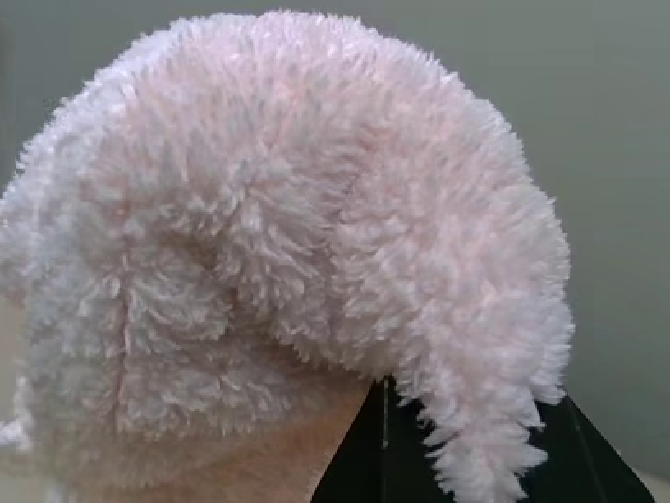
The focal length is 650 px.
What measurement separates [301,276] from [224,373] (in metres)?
0.020

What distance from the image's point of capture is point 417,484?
65mm

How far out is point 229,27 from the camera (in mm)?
93

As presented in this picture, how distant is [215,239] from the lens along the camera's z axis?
0.085 metres

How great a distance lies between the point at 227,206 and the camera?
0.082 m

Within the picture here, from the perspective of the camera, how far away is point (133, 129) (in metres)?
0.084

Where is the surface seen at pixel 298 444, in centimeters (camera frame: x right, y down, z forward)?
(-0.6, 3.0, 9.9)

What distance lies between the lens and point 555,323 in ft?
0.243

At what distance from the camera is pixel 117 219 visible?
0.282 ft

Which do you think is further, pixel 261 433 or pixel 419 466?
pixel 261 433

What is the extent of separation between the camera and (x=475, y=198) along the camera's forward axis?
8.0 centimetres

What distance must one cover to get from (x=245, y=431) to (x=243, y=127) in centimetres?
4.3

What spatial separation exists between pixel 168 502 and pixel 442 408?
65mm

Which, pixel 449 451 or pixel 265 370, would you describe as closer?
pixel 449 451

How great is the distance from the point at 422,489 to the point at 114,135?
2.25 inches

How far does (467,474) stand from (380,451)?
0.010 m

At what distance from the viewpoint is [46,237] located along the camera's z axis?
91 millimetres

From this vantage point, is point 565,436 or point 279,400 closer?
point 565,436

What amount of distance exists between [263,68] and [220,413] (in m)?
0.048

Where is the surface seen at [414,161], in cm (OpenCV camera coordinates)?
(1.0, -1.1, 8.1)

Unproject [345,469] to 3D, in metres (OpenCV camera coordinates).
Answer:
(0.001, 0.024, 0.069)
